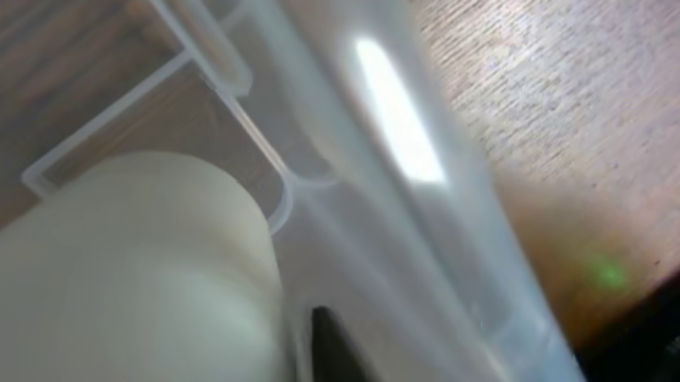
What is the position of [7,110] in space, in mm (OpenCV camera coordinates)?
(-106, -26, 138)

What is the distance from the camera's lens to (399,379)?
0.26 meters

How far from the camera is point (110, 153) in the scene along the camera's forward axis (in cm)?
15.5

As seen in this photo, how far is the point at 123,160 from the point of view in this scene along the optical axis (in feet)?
0.51

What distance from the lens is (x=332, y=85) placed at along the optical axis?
0.17m

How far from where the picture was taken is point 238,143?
0.17 metres

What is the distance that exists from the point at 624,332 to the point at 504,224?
146 millimetres

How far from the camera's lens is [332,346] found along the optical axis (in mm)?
76

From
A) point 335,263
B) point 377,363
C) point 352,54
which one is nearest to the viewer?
point 352,54

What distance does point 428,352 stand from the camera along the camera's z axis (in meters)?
0.26

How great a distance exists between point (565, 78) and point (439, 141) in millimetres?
63

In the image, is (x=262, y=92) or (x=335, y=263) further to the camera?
(x=335, y=263)

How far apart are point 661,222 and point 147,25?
0.944 ft

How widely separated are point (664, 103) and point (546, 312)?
0.13 metres

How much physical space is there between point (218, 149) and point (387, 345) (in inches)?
5.57

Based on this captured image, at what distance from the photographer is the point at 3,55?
13.1cm

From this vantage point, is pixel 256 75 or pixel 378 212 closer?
pixel 256 75

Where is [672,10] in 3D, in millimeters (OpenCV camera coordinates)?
(146, -80, 215)

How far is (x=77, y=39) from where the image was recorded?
0.14 meters

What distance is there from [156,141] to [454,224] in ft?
0.46

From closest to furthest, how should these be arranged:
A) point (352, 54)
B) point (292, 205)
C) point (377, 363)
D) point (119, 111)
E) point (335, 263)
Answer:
point (119, 111) < point (352, 54) < point (292, 205) < point (335, 263) < point (377, 363)

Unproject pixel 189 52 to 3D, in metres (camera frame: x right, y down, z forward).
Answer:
(-0.050, -0.046, 0.151)
